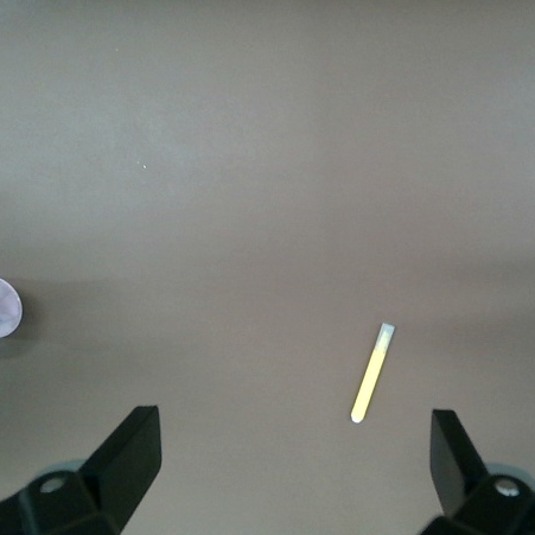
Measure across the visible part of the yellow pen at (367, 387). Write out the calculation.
Physical span ≈ 13.5 cm
Opposite edges: (355, 423), (389, 324)
Span in the image = √((389 - 355)² + (423 - 324)²) = 105 px
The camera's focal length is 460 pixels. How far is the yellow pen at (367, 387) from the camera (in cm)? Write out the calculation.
Distance from the camera = focal length × physical span / span in the image = 460 × 13.5 / 105 = 59.1 cm
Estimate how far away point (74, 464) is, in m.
0.604
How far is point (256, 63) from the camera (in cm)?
52.6
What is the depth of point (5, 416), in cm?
59.9
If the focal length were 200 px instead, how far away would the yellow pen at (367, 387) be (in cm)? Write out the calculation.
Distance from the camera = focal length × physical span / span in the image = 200 × 13.5 / 105 = 25.7 cm
